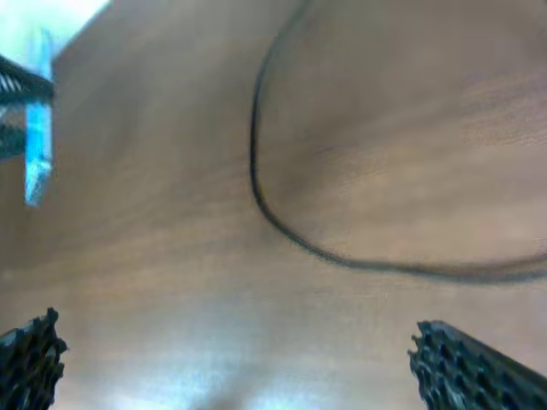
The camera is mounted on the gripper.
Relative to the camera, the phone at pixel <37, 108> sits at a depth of 0.269 m.
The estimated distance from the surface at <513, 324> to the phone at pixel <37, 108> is 0.377 m.
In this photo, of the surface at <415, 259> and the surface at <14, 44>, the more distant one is the surface at <14, 44>.
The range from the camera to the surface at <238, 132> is 0.418 m.
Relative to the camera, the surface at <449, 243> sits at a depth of 0.288 m.
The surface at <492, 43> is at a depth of 0.283 m.
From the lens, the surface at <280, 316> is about 0.366 m away.
